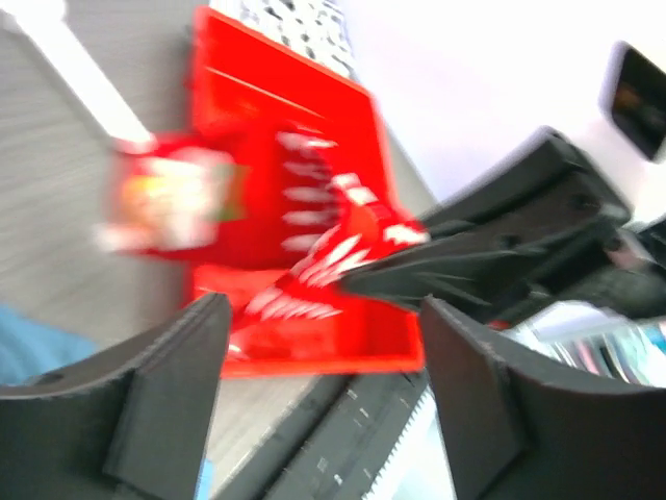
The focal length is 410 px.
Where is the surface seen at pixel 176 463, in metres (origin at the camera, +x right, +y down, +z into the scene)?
(-0.038, 0.051, 0.098)

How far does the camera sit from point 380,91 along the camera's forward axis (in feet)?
2.754

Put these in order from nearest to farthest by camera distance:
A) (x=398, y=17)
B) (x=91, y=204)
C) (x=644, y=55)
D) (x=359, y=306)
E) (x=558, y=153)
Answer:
1. (x=644, y=55)
2. (x=558, y=153)
3. (x=91, y=204)
4. (x=359, y=306)
5. (x=398, y=17)

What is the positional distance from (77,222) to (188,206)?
0.256 metres

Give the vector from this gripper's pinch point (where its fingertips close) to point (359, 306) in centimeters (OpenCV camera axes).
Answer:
(3.9, 5.9, 42.9)

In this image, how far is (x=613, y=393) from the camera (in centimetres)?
5.0

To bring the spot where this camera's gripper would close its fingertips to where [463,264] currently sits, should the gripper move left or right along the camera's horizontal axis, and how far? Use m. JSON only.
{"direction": "right", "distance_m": 0.065}

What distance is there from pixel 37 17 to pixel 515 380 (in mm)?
537

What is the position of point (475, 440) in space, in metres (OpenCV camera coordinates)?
(0.033, 0.044, 0.095)

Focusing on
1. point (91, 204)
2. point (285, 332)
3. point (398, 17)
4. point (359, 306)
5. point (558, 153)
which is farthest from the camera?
point (398, 17)

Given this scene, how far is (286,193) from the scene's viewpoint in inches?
7.31

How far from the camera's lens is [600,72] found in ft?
2.054

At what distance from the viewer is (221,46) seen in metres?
0.531

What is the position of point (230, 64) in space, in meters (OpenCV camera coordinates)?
(-0.143, -0.259, 0.559)

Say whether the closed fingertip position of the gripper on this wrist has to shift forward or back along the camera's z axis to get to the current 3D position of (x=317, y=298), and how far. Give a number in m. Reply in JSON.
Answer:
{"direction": "forward", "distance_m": 0.053}

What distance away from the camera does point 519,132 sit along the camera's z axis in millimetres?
729

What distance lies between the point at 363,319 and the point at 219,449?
254 mm

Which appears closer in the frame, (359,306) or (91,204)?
(91,204)

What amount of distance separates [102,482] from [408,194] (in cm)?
74.3

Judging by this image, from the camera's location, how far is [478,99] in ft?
2.438

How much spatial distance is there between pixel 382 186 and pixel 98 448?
56.7 centimetres

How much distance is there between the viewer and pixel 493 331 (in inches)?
4.02

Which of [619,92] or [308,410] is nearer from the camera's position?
[619,92]

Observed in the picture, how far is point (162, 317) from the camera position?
40.6cm

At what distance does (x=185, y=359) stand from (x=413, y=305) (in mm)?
141

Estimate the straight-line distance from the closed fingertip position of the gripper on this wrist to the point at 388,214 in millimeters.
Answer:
62
